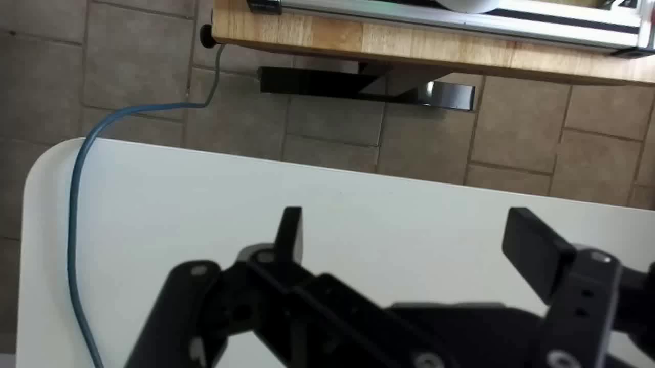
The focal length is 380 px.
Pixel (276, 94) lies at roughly 118.1 cm from the camera.
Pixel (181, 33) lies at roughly 115.1 cm from the camera.
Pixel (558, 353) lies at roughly 7.0 cm from the camera.
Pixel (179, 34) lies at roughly 115.0 cm from the camera.
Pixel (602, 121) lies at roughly 130.2 cm from the camera.
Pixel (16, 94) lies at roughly 114.2 cm from the camera.
